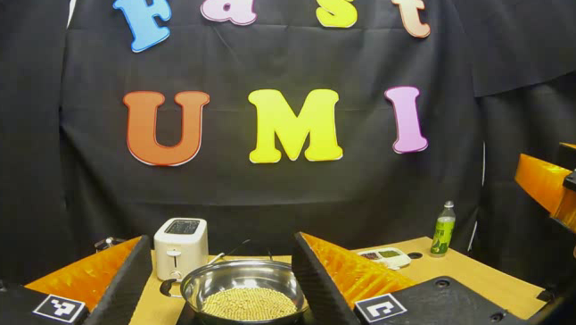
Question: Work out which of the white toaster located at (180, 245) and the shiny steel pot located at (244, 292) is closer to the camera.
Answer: shiny steel pot

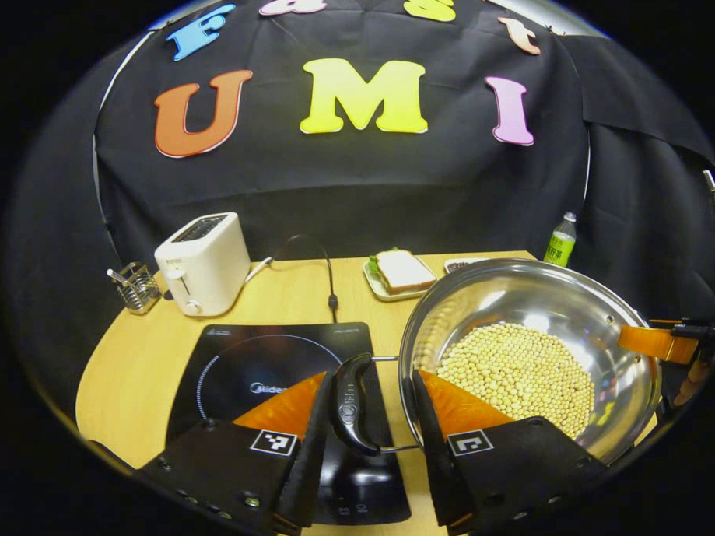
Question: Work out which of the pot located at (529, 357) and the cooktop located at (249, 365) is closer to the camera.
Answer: pot

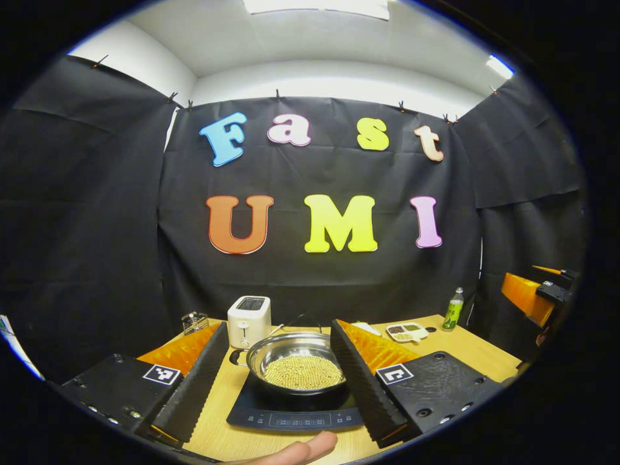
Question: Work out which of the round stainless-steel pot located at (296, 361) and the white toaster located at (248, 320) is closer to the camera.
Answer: round stainless-steel pot

